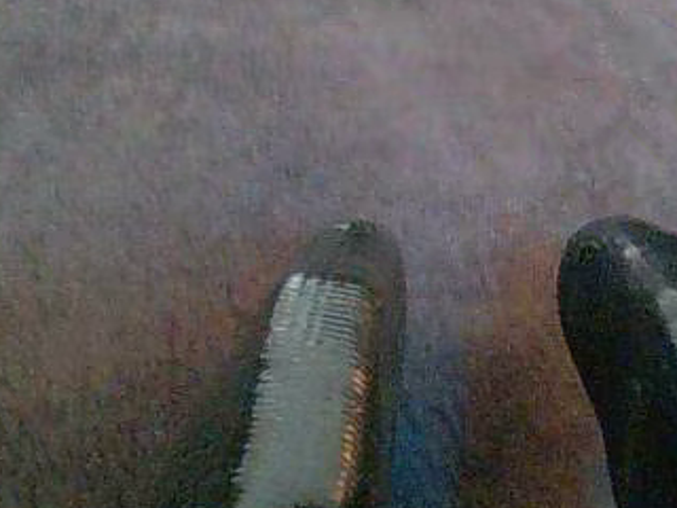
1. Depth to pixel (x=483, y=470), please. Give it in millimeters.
About 101 mm.
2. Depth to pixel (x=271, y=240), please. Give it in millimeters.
About 112 mm.
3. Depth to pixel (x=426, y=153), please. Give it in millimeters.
About 127 mm.
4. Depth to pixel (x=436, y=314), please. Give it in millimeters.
About 109 mm.
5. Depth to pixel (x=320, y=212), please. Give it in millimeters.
About 116 mm.
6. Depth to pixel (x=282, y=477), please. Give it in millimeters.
About 62 mm.
